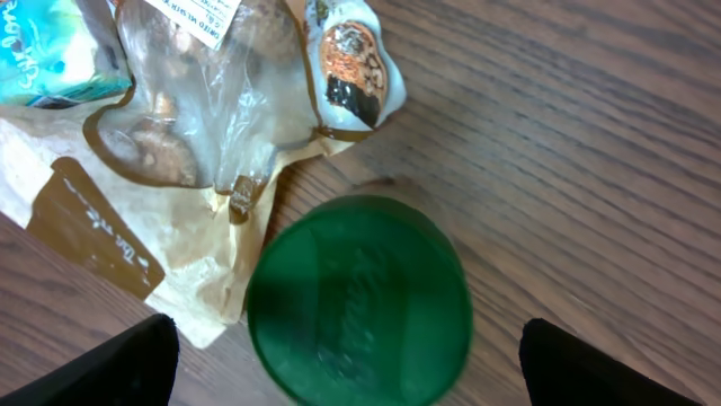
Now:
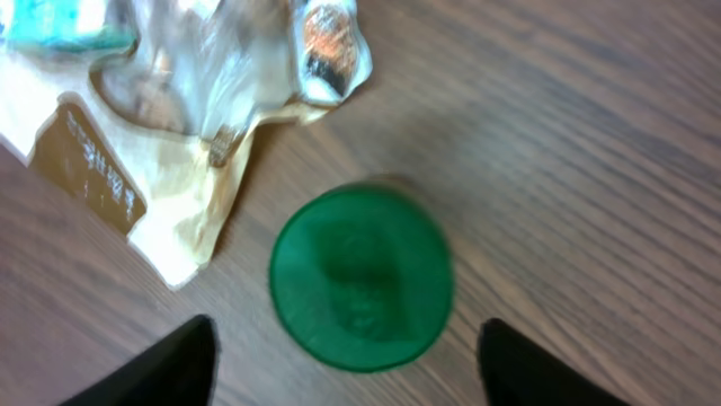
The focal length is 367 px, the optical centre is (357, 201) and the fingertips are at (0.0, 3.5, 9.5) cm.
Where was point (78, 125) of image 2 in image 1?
[77, 192]
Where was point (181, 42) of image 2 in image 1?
[183, 84]
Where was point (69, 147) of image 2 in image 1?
[70, 215]
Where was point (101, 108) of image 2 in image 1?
[101, 170]
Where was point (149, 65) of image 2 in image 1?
[149, 114]
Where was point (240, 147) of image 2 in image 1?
[262, 196]
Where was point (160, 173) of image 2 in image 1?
[175, 235]
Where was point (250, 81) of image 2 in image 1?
[266, 120]
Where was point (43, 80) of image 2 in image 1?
[33, 146]
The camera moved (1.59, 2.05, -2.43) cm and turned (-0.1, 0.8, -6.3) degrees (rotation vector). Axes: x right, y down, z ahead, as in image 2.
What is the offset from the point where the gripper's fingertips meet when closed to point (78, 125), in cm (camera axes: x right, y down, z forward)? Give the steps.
Match in image 1: (77, 192)
Lens distortion: small
Corrected for the turn = (77, 192) rotated by (0.1, -0.8, 6.3) degrees = (72, 160)
Shift in y = 160 - 125 = 35 px
Pixels from centre = 160 - 201 = -41 px
Depth = (focal length × move down - pixels from centre × move ahead) / shift = (367 × 2.05 - (-41) × (-2.43)) / 35 = (752.35 - 99.63) / 35 = 652.72 / 35 = 18.6 cm
Right of the camera ≈ -14.4 cm
Down from the camera ≈ -3.9 cm
From the fingertips = (right, down, depth) - fingertips = (-14.4, -3.9, 18.6) - (0.0, 3.5, 9.5) = (-14.4, -7.4, 9.1) cm
Between the fingers? no
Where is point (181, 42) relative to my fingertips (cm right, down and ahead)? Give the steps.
Match in image 1: (183, 84)
Lens distortion: small
Corrected for the turn = (183, 84) rotated by (0.1, -0.8, 6.3) degrees = (191, 64)
Shift in y = 64 - 42 = 22 px
Pixels from centre = 64 - 201 = -137 px
Depth = (focal length × move down - pixels from centre × move ahead) / shift = (367 × 2.05 - (-137) × (-2.43)) / 22 = (752.35 - 332.91) / 22 = 419.44 / 22 = 19.1 cm
Right of the camera = (x - centre x) × depth / focal length = (181 - 357) × 19.1 / 367 = -9.2 cm
Down from the camera = (y - centre y) × depth / focal length = (42 - 201) × 19.1 / 367 = -8.3 cm
From the fingertips = (right, down, depth) - fingertips = (-9.2, -8.3, 19.1) - (0.0, 3.5, 9.5) = (-9.2, -11.8, 9.6) cm
Between the fingers? no
